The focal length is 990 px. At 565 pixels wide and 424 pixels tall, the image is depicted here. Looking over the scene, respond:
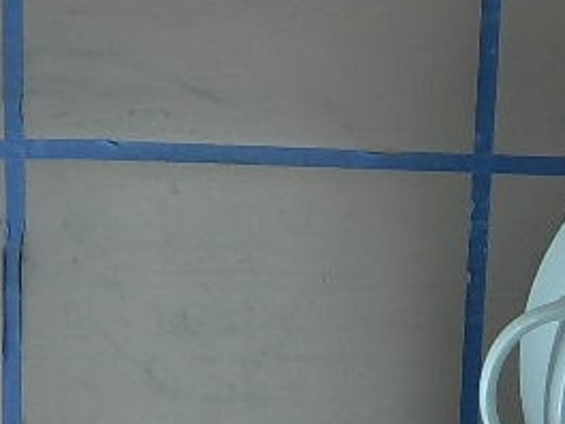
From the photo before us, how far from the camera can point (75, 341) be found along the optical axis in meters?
0.53

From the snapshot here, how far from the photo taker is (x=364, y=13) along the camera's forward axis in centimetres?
49.4

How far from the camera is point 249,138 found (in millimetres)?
509

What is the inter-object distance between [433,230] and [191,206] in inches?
4.94

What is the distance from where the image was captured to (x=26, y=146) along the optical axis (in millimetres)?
517

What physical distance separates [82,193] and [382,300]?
6.48 inches

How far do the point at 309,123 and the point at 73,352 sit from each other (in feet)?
0.57

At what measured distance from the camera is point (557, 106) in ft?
1.63

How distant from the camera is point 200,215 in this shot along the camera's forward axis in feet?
1.70

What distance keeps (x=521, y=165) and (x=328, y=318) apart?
0.13 m

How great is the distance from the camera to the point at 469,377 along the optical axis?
0.52 metres

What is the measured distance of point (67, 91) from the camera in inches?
20.11

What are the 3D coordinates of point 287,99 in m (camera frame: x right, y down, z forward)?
(0.003, -0.057, 0.504)

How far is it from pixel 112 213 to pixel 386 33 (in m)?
0.17

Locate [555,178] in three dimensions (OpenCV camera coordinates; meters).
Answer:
(0.140, -0.017, 0.502)

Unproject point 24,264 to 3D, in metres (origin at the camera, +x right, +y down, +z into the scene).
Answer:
(-0.133, 0.027, 0.528)

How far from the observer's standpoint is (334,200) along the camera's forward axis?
0.51 metres

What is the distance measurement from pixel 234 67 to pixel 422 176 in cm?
11.1
